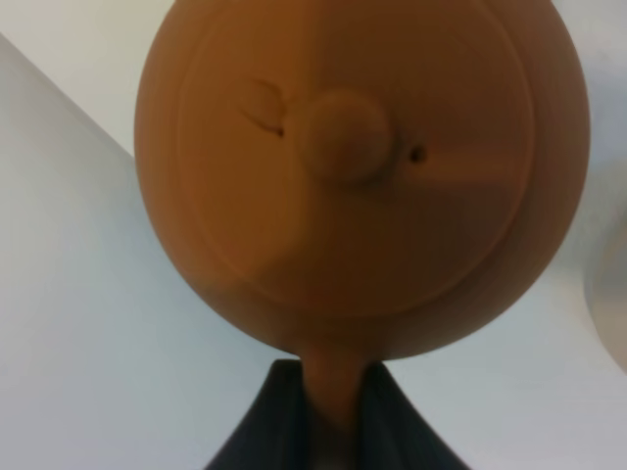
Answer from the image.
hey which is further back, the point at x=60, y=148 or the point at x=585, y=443 The point at x=60, y=148
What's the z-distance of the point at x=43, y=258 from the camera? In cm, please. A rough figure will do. 35 centimetres
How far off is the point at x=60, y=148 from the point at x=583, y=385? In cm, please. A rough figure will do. 30 centimetres
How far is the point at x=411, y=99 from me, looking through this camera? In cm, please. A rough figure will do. 9 centimetres
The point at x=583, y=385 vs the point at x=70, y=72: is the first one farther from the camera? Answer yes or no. No
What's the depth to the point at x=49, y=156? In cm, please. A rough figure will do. 35 centimetres
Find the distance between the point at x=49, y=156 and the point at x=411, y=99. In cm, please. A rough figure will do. 31 centimetres
